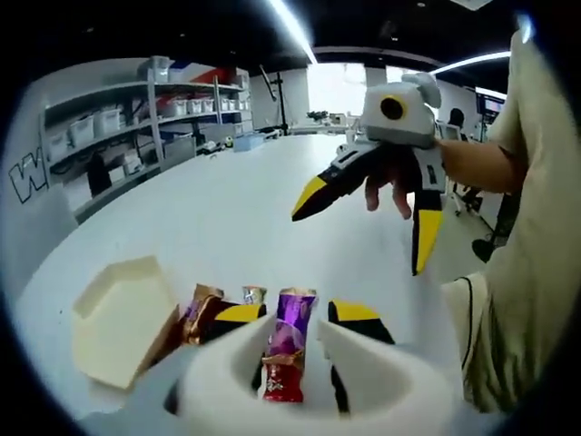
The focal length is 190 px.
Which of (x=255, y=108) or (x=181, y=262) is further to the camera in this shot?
(x=255, y=108)

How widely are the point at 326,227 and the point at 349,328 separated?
0.243 meters

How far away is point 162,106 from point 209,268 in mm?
3033

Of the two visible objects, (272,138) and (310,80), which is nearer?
(272,138)

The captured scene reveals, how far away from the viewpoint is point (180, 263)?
0.252 meters

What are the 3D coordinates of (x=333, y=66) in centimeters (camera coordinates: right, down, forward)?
(107.5, -412.1, 392.0)

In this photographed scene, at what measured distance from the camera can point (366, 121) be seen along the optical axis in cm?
17.3

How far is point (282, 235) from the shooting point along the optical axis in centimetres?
30.1

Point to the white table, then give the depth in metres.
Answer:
(227, 209), 0.403 metres

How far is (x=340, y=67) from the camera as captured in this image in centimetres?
390.2

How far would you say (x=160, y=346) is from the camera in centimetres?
11.9

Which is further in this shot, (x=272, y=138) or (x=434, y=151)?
(x=272, y=138)

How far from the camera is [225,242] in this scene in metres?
0.297

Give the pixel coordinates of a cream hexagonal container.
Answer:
(113,318)

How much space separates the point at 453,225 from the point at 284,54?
16.700 feet

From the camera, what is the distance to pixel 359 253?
0.817 ft

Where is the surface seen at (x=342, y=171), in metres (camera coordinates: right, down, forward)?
(0.049, -0.047, 0.184)

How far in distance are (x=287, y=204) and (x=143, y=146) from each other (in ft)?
8.954

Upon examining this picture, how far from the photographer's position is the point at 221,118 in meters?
3.338

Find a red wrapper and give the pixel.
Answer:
(281, 383)

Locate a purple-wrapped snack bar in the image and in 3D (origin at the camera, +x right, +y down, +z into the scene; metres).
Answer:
(292, 329), at (-0.001, 0.097, 0.147)
